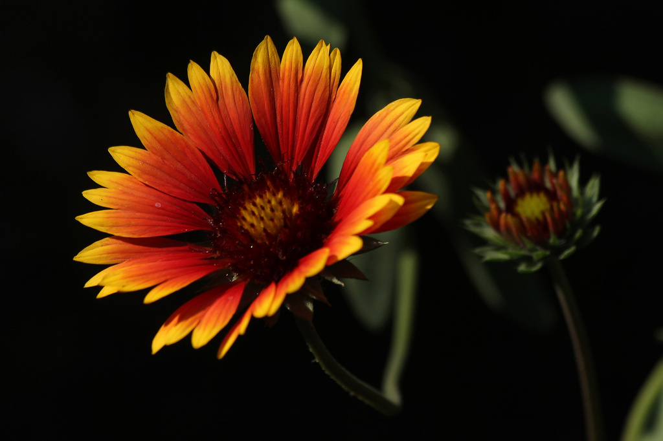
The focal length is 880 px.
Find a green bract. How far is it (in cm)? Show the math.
Position in the image: (514, 220)
Endpoints: (470, 230), (604, 200)
Span in pixels = sqrt((604 - 470)^2 + (230 - 200)^2) = 137 px
True span: about 2.6 cm
Distance from the camera = focal length * true span / span in pixels = 880 * 2.6 / 137 = 16.7 cm
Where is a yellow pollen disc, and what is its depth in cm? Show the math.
Position in the image: (267, 215)
Endpoints: (240, 225), (296, 202)
Span in pixels = sqrt((296 - 240)^2 + (225 - 202)^2) = 61 px
True span: about 1.2 cm
Distance from the camera = focal length * true span / span in pixels = 880 * 1.2 / 61 = 17.3 cm
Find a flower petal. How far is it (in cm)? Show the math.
Position in the image: (159, 273)
Endpoints: (87, 283), (228, 262)
Span in pixels = sqrt((228 - 87)^2 + (283 - 262)^2) = 143 px
True span: about 2.4 cm
Distance from the camera = focal length * true span / span in pixels = 880 * 2.4 / 143 = 14.8 cm
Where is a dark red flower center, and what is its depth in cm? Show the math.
Position in the image: (270, 224)
Endpoints: (213, 250), (326, 196)
Span in pixels = sqrt((326 - 213)^2 + (250 - 196)^2) = 125 px
True span: about 2.4 cm
Distance from the camera = focal length * true span / span in pixels = 880 * 2.4 / 125 = 16.9 cm
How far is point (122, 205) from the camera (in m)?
0.16
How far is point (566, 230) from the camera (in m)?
0.16
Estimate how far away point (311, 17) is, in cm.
21.7
